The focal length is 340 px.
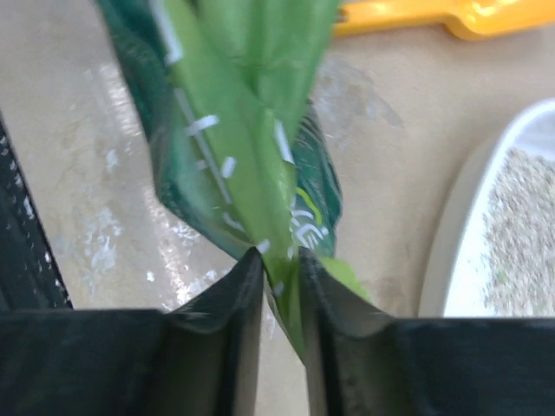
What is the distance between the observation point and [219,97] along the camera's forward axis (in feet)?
0.390

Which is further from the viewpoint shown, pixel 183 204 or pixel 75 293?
pixel 75 293

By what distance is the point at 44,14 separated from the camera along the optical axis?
27.7 centimetres

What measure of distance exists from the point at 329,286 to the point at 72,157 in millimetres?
279

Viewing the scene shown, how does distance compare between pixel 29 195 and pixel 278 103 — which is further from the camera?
pixel 29 195

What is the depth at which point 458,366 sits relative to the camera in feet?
0.111

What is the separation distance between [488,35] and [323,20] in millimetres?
230

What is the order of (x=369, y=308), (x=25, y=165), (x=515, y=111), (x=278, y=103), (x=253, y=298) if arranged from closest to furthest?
(x=369, y=308)
(x=253, y=298)
(x=278, y=103)
(x=25, y=165)
(x=515, y=111)

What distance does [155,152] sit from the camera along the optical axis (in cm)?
17.7

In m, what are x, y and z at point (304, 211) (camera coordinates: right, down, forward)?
(0.010, -0.001, 0.169)

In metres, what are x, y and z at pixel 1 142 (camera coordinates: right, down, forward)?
(-0.233, -0.058, 0.278)

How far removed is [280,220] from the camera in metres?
0.128

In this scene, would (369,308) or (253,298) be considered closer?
(369,308)

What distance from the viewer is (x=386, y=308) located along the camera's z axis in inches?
3.20

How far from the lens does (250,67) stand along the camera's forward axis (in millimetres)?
151

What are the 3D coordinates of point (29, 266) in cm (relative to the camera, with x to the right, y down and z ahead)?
(-21.6, 4.5, 28.6)

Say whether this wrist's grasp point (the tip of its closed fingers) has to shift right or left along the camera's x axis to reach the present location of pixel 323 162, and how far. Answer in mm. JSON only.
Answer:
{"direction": "right", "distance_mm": 25}

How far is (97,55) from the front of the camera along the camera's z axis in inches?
11.21

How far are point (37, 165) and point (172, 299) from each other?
161 millimetres

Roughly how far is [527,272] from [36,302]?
0.469 meters

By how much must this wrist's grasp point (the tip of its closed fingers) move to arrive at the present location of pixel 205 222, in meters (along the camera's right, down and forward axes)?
(-0.035, -0.014, 0.010)

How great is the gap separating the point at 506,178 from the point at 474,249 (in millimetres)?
78

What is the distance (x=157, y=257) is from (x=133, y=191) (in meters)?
0.063

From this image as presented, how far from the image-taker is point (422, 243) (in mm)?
337

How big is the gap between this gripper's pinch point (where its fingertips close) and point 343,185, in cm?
18.7

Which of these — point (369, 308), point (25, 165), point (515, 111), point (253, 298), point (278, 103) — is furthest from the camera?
point (515, 111)

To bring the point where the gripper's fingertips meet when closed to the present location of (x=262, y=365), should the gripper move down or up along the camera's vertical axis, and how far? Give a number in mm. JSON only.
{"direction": "down", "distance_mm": 127}
